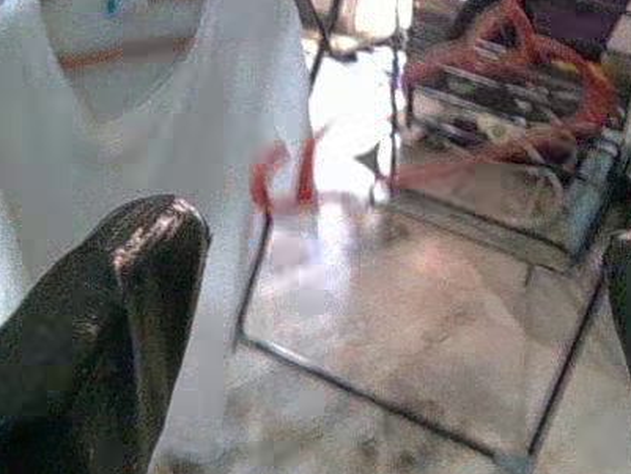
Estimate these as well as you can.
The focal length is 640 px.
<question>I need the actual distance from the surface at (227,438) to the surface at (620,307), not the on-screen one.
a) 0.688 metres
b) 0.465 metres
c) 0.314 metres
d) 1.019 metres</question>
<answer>d) 1.019 metres</answer>
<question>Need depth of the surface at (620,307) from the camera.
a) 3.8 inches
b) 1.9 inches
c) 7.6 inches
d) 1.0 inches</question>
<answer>a) 3.8 inches</answer>
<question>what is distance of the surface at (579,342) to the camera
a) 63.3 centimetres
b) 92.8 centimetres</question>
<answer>b) 92.8 centimetres</answer>
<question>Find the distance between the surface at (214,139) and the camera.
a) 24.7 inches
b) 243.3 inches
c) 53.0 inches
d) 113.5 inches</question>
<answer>a) 24.7 inches</answer>
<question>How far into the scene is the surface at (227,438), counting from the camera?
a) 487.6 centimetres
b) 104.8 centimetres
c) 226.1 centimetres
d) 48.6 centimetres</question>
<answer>b) 104.8 centimetres</answer>
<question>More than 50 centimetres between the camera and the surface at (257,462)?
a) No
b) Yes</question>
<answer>b) Yes</answer>
